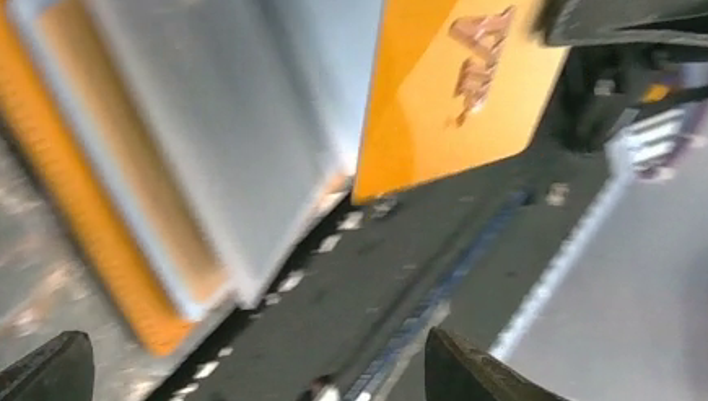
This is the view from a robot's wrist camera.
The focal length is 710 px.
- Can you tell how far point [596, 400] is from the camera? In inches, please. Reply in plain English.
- It's roughly 17.1 in from the lens.
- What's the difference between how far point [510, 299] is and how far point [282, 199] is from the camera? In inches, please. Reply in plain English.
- Point [510, 299] is 5.0 in farther back.
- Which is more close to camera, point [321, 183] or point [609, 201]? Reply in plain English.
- Point [321, 183] is the nearer one.
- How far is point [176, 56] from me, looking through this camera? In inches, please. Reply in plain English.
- The camera is 6.9 in from point [176, 56].
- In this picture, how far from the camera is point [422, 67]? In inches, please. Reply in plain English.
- Point [422, 67] sits about 6.3 in away.
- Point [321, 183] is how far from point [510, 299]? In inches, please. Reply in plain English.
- About 5.8 in apart.
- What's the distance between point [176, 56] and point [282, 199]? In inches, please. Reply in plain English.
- I get 2.1 in.
